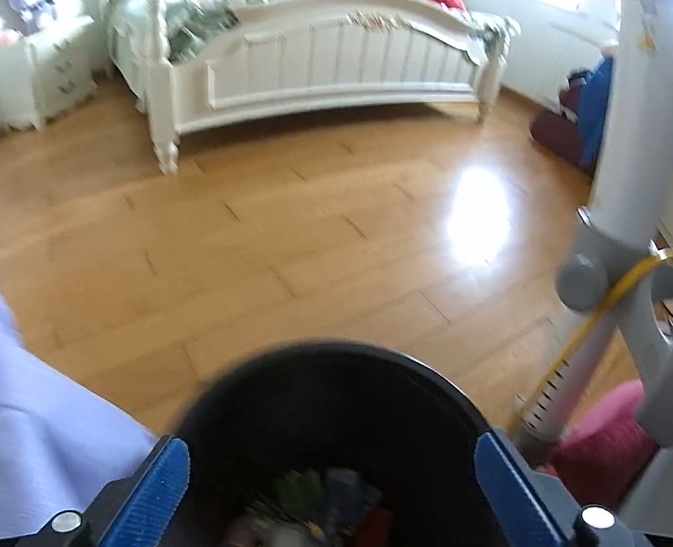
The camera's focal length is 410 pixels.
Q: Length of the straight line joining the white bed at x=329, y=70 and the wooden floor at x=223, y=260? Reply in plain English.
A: The white bed at x=329, y=70 and the wooden floor at x=223, y=260 are 3.2 ft apart.
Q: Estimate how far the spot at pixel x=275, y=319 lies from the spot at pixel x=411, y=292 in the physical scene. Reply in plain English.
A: The spot at pixel x=411, y=292 and the spot at pixel x=275, y=319 sit about 1.2 ft from each other.
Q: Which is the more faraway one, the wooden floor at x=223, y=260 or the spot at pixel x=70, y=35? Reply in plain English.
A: Checking the wooden floor at x=223, y=260 against the spot at pixel x=70, y=35, the farther from the camera turns out to be the spot at pixel x=70, y=35.
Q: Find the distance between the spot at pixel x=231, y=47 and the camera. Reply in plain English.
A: The range from the camera to the spot at pixel x=231, y=47 is 4.0 ft.
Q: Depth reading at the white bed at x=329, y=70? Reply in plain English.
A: Seen from the camera, the white bed at x=329, y=70 lies at a depth of 5.0 ft.
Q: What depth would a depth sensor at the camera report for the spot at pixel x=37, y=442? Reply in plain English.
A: Measured from the camera, the spot at pixel x=37, y=442 is 0.5 ft away.
